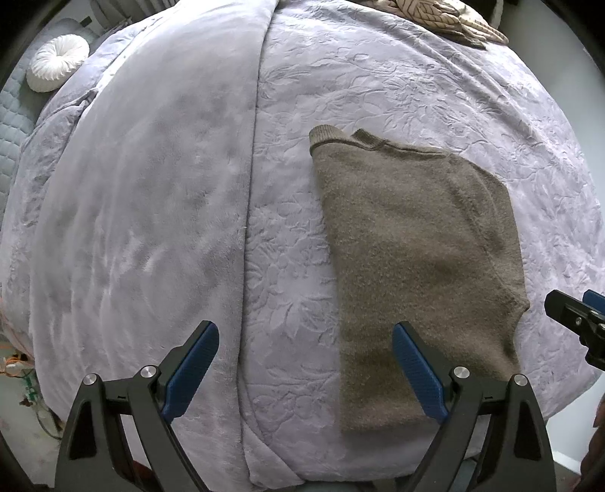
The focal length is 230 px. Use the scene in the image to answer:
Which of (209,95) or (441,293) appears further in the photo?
(209,95)

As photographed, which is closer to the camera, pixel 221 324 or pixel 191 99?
pixel 221 324

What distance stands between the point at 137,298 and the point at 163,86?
0.318 meters

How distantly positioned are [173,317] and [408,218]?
9.23 inches

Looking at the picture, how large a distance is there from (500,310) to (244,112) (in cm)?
37.1

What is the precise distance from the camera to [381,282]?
0.554 ft

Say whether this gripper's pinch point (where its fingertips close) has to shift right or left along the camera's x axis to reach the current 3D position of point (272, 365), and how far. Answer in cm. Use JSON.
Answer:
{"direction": "left", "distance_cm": 3.0}

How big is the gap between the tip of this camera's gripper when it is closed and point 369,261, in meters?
0.072

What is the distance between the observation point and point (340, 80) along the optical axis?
10.40 inches

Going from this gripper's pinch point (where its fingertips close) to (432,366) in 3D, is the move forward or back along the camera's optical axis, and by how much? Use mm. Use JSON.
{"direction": "back", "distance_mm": 60}

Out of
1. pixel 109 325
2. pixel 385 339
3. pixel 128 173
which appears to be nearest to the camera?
pixel 385 339

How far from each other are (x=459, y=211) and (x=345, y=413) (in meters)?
0.213

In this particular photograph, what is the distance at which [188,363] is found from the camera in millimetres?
76

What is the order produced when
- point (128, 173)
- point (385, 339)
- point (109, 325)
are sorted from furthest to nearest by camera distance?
point (128, 173) > point (109, 325) > point (385, 339)

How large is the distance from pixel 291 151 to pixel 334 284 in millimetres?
158

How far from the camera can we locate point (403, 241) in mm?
177

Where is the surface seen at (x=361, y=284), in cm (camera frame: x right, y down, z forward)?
(4.3, 2.1, 17.1)

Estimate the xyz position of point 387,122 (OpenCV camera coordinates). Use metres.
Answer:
(0.106, -0.172, 0.248)

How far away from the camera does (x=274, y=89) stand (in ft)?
0.881

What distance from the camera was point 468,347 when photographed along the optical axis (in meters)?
0.158

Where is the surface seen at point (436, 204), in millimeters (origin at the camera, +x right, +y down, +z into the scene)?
(124, -50, 191)

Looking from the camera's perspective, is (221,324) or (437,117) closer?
(221,324)

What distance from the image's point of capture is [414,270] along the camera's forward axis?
0.563ft

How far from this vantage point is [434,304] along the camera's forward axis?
167 mm

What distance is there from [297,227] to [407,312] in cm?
13.2

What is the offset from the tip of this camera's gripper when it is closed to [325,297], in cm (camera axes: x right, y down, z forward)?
(2.0, 0.3, 8.5)

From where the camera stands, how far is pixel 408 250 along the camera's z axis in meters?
0.175
